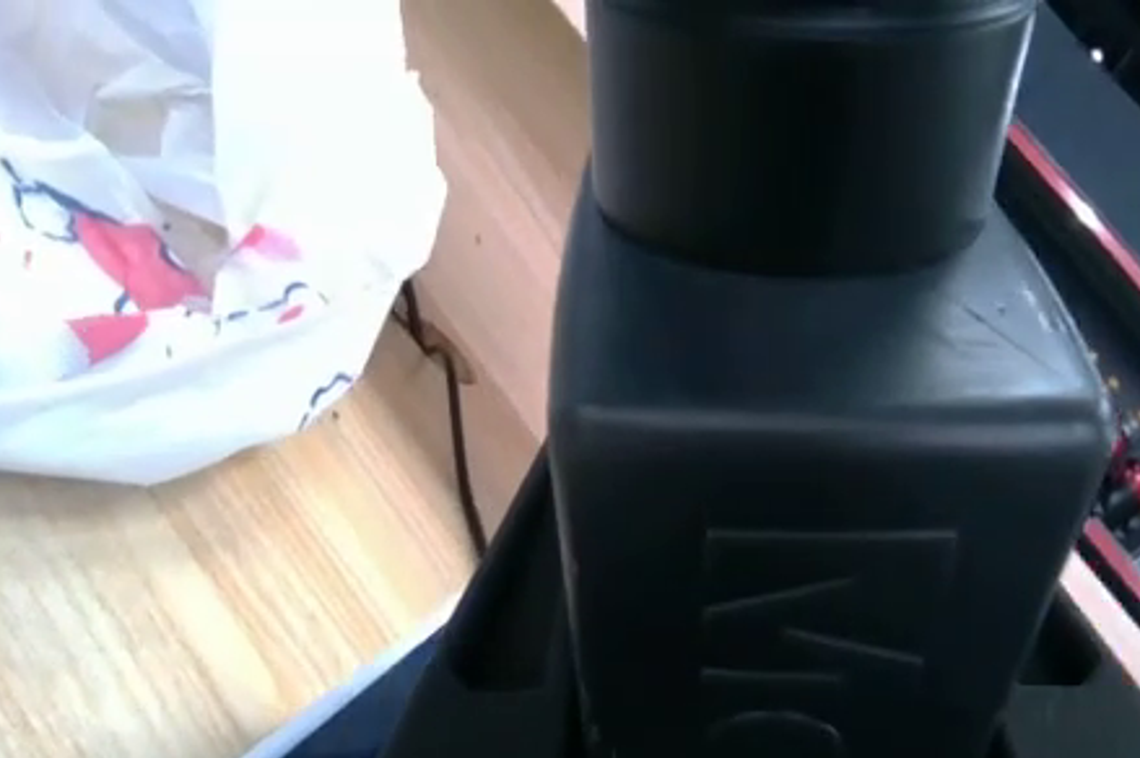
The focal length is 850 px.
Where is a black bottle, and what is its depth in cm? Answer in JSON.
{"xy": [832, 419], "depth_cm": 5.3}
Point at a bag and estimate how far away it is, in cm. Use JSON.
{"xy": [151, 183], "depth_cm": 29.8}
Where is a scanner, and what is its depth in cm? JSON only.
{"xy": [775, 704], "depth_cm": 6.8}
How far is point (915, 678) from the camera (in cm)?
6.6
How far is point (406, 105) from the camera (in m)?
0.301
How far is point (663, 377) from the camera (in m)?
0.054
